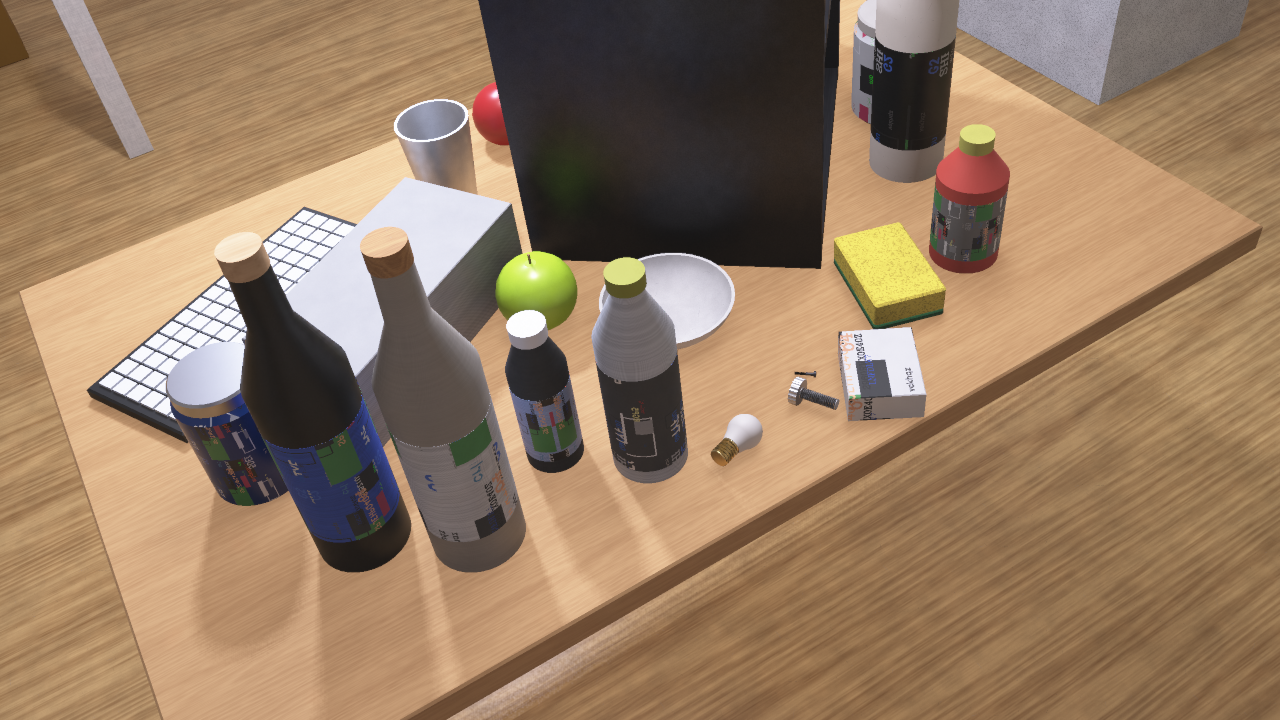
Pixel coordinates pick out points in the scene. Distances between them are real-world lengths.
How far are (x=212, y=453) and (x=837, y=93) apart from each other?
0.79 meters

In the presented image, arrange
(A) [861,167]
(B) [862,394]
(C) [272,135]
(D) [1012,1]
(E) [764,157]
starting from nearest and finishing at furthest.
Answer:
(B) [862,394] < (E) [764,157] < (A) [861,167] < (D) [1012,1] < (C) [272,135]

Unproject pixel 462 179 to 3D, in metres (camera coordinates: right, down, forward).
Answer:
(-0.182, -0.185, 1.194)

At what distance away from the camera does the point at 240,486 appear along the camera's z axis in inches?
37.47

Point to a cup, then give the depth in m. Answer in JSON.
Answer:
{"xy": [440, 153], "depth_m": 1.157}

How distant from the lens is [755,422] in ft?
3.12

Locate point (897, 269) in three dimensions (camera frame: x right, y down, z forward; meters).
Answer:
(0.234, -0.082, 1.058)

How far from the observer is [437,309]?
40.47 inches

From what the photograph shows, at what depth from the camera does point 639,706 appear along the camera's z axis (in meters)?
1.57

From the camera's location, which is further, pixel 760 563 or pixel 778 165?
pixel 760 563

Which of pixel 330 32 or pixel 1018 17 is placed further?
pixel 330 32

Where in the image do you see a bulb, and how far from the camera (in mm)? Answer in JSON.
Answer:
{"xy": [738, 438], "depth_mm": 945}

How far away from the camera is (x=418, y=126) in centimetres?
120.4

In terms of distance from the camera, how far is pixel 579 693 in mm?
1592

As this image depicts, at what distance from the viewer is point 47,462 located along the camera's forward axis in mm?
2006

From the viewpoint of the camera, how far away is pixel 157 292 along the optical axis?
1.19 m

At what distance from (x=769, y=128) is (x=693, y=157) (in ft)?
0.25

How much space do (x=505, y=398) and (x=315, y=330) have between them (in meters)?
0.27

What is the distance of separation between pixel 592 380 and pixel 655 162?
20.7cm
